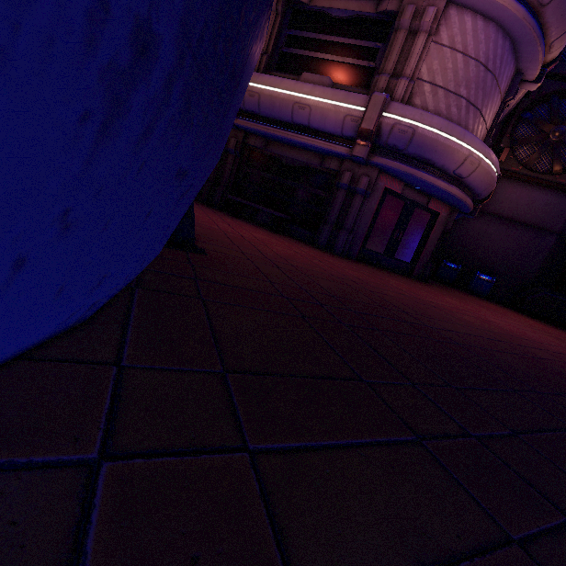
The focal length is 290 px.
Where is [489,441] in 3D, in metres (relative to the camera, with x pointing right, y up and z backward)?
(1.14, -0.87, -1.61)

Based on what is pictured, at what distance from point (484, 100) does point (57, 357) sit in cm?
1221

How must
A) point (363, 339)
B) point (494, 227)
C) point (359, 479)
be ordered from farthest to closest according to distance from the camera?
1. point (494, 227)
2. point (363, 339)
3. point (359, 479)

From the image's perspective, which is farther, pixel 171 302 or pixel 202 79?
pixel 171 302

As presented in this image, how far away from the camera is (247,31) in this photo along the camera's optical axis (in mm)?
1117

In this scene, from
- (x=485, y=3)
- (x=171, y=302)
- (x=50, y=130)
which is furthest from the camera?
(x=485, y=3)

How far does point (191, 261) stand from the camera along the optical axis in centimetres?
304

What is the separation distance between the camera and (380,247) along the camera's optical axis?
1048cm

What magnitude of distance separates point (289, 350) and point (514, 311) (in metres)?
15.5

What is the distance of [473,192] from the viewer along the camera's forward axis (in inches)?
387

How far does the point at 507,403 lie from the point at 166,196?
8.96ft

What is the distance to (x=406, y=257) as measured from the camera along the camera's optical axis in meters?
11.1

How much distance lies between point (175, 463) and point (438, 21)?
38.5ft

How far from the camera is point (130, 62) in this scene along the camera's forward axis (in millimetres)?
623

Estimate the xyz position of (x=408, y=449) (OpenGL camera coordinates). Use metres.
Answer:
(0.56, -0.74, -1.31)

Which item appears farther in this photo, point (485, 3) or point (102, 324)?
point (485, 3)

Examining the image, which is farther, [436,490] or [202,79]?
[436,490]

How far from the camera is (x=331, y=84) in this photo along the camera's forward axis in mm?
9508

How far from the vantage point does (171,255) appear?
298 cm

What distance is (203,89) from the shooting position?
98cm

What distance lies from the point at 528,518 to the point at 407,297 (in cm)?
501

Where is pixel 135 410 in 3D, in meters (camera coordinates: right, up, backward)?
(-0.51, -0.44, -1.02)

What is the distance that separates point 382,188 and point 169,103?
9.76 metres
